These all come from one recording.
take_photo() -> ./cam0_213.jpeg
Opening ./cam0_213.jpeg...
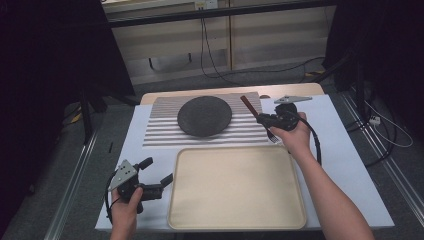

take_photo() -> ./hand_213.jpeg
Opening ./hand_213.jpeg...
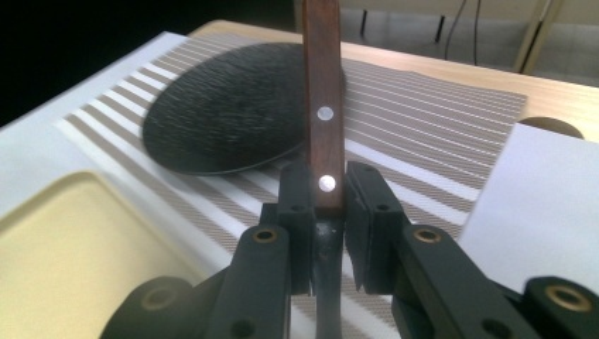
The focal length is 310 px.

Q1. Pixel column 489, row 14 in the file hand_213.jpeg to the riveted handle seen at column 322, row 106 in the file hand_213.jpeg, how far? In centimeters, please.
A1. 138.7 cm

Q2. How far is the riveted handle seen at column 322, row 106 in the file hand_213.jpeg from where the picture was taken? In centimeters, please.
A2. 9.2 cm

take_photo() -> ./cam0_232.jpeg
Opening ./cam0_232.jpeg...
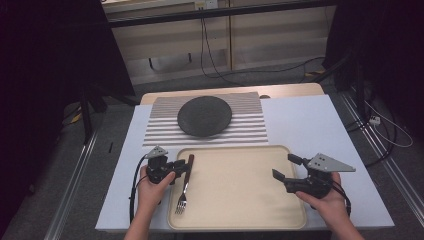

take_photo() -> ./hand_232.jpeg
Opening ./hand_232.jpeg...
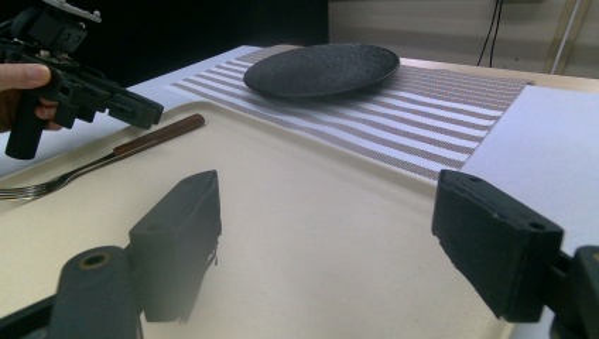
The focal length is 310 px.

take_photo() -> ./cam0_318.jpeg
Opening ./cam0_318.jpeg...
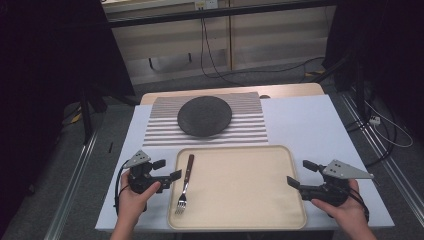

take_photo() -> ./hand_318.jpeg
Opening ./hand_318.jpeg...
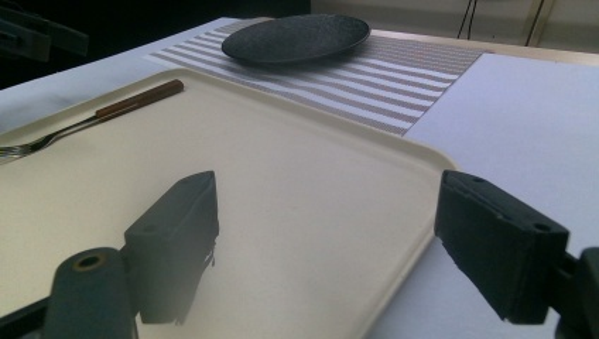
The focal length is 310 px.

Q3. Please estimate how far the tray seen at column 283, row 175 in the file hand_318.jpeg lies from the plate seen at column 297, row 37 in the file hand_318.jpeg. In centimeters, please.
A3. 31.5 cm

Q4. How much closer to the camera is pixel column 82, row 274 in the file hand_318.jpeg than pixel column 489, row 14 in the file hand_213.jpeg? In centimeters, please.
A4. 108.8 cm

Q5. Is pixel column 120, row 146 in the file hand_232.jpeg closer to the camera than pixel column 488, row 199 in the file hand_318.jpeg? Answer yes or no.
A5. No

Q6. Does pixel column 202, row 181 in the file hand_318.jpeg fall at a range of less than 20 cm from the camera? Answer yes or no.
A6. Yes

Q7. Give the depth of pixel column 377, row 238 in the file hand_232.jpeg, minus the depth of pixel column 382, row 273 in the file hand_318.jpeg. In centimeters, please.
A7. 3.2 cm

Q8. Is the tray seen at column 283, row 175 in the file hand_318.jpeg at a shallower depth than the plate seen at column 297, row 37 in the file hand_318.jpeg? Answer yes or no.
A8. Yes

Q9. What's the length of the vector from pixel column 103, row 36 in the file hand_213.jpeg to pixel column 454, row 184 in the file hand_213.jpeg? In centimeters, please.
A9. 79.1 cm

